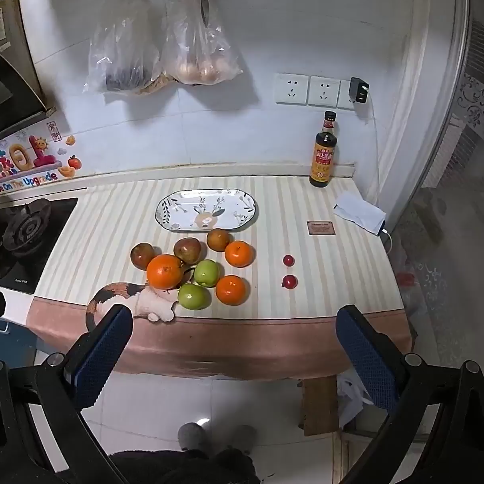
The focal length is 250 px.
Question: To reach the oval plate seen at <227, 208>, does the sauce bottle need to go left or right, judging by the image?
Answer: left

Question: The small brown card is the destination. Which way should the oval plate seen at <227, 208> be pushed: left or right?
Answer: right

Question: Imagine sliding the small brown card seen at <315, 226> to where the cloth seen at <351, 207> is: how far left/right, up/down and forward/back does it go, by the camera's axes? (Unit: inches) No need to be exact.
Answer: 5 inches right, 2 inches up, 0 inches forward

